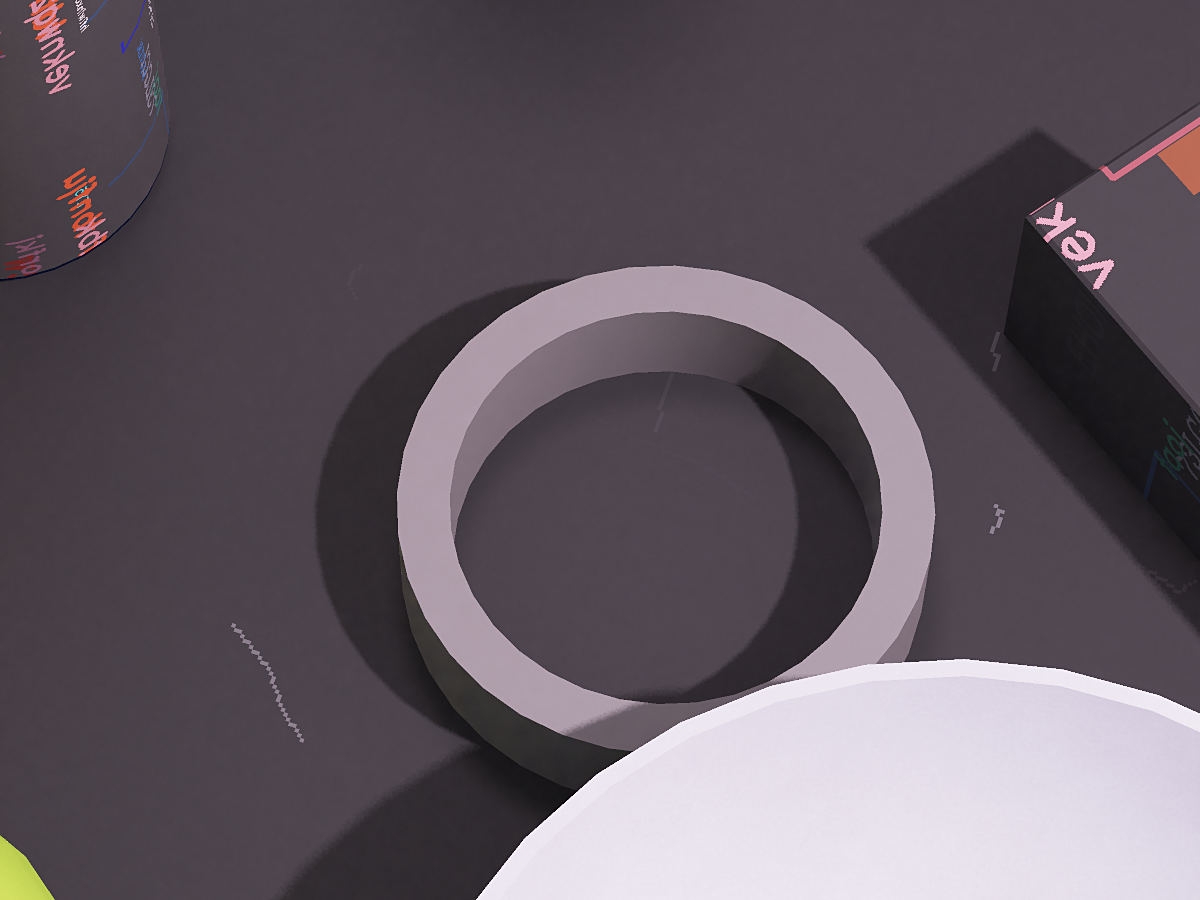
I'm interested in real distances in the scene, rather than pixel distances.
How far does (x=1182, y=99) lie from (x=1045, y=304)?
0.070 m

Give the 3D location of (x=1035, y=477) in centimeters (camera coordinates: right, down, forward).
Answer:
(7.9, 0.5, 86.0)

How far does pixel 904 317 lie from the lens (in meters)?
0.874

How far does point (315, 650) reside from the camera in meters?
0.844

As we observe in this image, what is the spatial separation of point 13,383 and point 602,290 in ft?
0.363

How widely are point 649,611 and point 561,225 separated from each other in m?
0.080

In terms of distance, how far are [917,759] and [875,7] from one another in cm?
17.6

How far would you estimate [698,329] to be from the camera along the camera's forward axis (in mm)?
852

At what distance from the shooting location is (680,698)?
841 mm

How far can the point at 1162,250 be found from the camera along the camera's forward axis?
32.56 inches

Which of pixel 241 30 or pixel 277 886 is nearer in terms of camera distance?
pixel 277 886

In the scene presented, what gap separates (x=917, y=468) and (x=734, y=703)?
0.077 meters

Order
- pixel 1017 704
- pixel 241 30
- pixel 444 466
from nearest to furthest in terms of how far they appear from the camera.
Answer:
pixel 1017 704 → pixel 444 466 → pixel 241 30

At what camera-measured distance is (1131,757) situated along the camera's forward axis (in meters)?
0.785

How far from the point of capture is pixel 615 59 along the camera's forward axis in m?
0.897

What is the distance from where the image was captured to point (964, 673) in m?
0.779

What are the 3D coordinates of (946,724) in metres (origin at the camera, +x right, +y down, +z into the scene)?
(0.058, 0.046, 0.787)

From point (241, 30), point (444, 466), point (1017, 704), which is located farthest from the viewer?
point (241, 30)

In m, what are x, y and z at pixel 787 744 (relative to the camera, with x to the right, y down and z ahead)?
(0.031, 0.049, 0.785)

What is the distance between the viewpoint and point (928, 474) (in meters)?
0.833

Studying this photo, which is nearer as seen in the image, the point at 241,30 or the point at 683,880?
the point at 683,880

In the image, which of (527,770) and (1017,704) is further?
(527,770)
